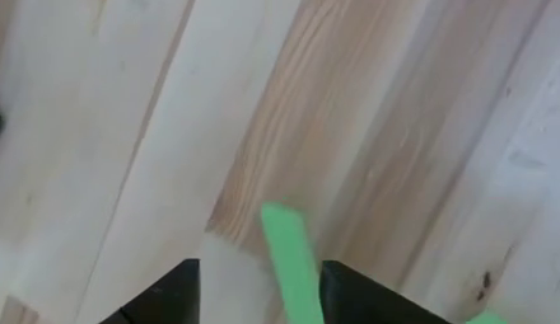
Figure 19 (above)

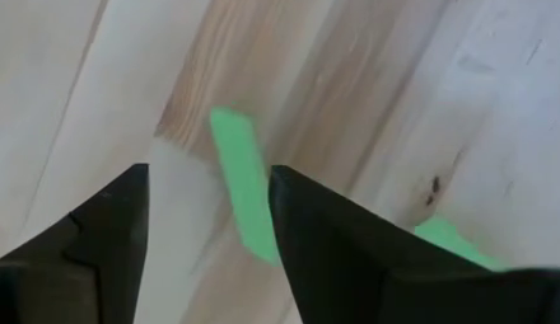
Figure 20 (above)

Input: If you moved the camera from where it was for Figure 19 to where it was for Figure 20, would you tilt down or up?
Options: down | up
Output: down
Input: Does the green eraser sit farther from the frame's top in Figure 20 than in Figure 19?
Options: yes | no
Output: no
